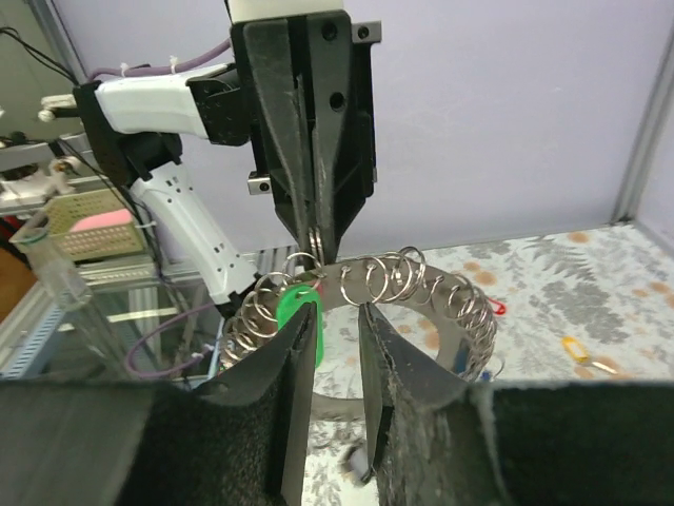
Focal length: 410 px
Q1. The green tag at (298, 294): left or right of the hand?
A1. left

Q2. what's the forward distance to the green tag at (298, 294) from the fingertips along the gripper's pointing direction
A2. 1.8 cm

